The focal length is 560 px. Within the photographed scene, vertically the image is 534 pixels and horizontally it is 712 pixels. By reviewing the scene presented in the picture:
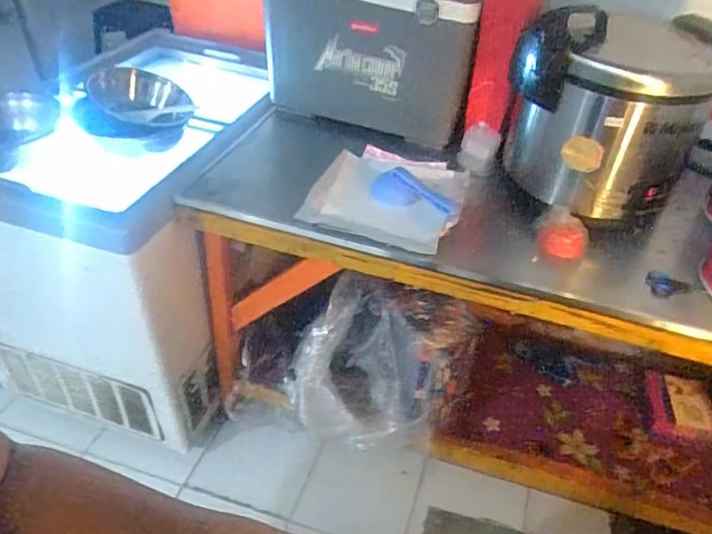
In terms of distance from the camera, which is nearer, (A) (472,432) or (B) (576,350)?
(B) (576,350)

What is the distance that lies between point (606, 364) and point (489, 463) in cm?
44.9

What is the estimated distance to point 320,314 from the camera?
1.417 metres

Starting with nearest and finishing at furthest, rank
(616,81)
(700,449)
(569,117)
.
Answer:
(616,81) → (569,117) → (700,449)

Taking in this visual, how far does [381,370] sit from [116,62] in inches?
35.54

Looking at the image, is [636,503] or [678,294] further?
[636,503]

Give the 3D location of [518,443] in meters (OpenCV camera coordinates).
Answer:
(0.438, 0.477, 1.487)

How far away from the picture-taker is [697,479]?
1.373 meters

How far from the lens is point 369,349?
1.364 metres

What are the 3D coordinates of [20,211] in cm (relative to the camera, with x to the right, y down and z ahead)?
(-68.4, -11.4, 120.7)

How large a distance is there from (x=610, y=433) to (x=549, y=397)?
0.675ft

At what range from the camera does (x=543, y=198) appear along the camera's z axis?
1229 mm

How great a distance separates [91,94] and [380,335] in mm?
814

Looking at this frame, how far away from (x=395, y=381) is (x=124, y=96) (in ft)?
2.873

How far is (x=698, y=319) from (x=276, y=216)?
33.31 inches

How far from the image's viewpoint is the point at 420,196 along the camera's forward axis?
1.167m

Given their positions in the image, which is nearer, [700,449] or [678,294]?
[678,294]

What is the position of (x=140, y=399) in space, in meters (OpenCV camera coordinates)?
(-0.550, 0.341, 1.491)

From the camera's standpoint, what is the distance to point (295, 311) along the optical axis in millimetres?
1441

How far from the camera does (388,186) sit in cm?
122.1

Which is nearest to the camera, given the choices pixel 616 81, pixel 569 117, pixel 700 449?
pixel 616 81

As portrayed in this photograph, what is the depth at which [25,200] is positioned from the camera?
119.8cm

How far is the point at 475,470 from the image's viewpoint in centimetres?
157.8
